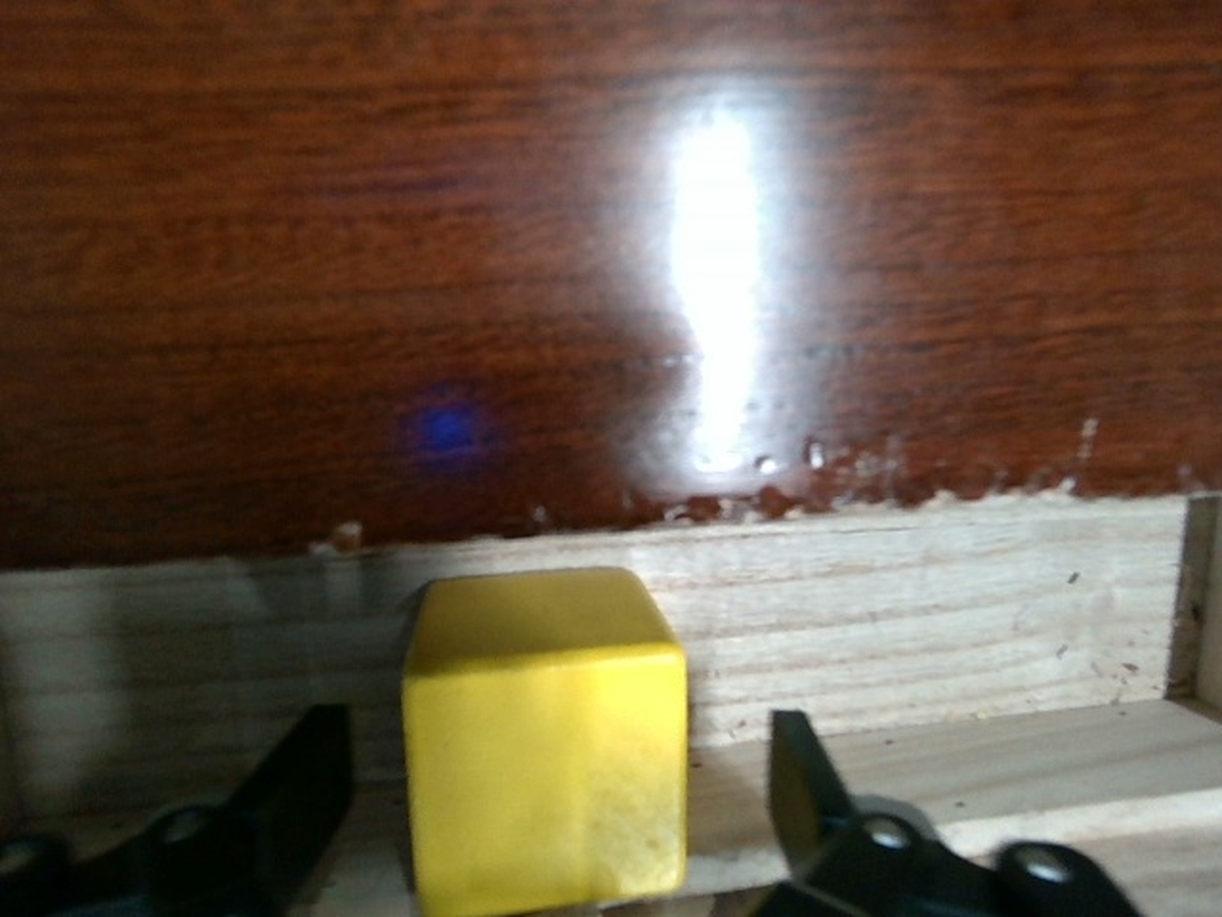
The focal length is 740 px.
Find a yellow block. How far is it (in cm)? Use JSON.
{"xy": [545, 679], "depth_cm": 12.1}
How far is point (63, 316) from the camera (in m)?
0.076
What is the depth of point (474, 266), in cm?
8.1
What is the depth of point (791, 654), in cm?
18.9
